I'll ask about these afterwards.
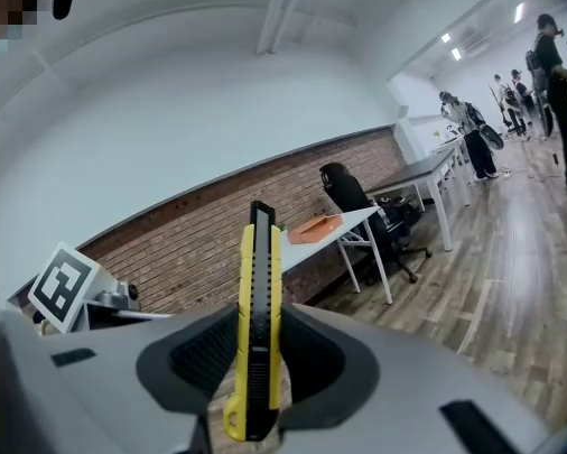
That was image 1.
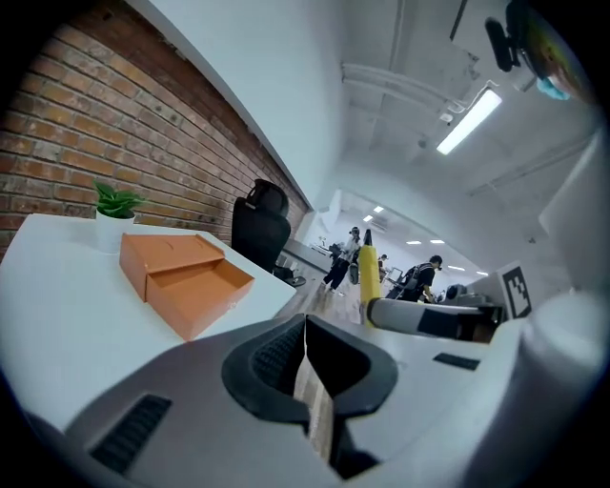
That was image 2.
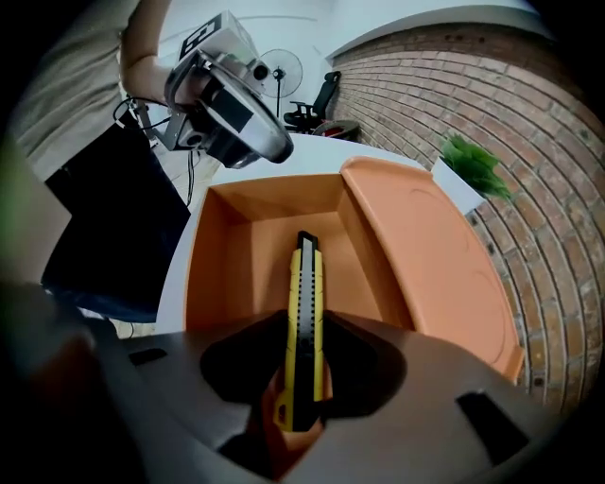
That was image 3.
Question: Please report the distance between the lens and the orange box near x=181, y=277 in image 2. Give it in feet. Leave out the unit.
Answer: 0.9

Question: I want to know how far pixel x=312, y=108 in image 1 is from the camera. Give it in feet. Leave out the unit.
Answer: 5.5

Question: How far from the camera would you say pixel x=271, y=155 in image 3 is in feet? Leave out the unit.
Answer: 0.3

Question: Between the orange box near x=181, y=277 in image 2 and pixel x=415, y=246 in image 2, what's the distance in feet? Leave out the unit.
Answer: 17.0

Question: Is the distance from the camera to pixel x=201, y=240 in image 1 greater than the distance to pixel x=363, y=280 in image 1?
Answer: No.

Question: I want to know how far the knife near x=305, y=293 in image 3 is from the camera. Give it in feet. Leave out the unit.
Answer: 0.4

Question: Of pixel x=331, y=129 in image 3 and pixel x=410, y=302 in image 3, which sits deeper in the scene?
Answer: pixel x=331, y=129 in image 3

